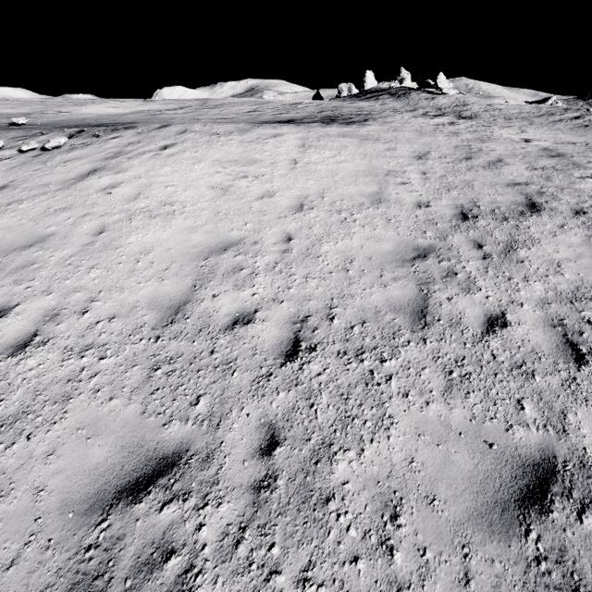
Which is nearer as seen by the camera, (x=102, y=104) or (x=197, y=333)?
(x=197, y=333)

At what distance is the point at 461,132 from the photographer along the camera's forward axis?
49.9 ft

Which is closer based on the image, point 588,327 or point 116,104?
point 588,327

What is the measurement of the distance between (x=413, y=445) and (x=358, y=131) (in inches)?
501

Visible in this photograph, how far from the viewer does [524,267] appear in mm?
5840

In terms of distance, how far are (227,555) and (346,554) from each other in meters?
1.10

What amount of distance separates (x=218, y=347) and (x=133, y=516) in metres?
2.14

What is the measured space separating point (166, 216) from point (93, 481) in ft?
17.8

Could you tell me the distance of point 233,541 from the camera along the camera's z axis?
282cm

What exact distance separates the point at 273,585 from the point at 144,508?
1463 mm

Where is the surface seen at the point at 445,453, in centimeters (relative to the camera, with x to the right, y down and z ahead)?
(168, 178, 334)

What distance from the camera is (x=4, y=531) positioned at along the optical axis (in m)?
2.91

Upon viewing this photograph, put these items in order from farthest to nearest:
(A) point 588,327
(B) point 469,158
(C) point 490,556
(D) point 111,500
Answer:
1. (B) point 469,158
2. (A) point 588,327
3. (D) point 111,500
4. (C) point 490,556

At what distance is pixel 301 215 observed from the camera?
23.4ft

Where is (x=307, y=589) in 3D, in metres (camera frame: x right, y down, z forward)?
(0.10, 2.55, 2.57)

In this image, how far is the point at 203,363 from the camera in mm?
4293

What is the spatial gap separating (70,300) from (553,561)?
23.2 ft

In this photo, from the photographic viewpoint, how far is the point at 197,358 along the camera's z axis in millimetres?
4355

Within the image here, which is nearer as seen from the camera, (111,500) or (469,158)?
(111,500)

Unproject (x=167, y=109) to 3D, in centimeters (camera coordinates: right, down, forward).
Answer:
(-1039, -1512, 2402)

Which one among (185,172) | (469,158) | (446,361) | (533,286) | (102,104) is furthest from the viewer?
(102,104)

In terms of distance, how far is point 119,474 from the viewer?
3260 mm

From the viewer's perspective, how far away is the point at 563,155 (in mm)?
12336
